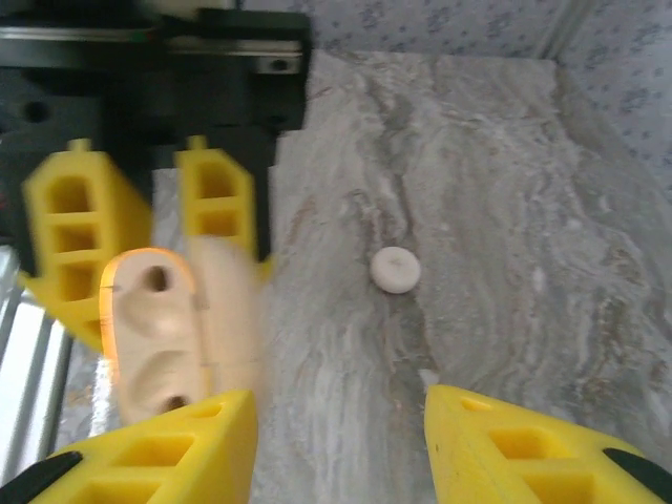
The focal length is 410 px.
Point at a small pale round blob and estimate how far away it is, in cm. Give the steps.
Pixel: (395, 267)
Opposite edges: (371, 270), (420, 270)
Apparent size = 420 - 371 = 49 px
True size: about 4.9 cm
Distance = focal length * true size / apparent size = 410 * 4.9 / 49 = 41.0 cm
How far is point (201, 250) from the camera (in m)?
0.112
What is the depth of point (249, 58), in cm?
12.4
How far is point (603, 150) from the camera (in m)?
0.596
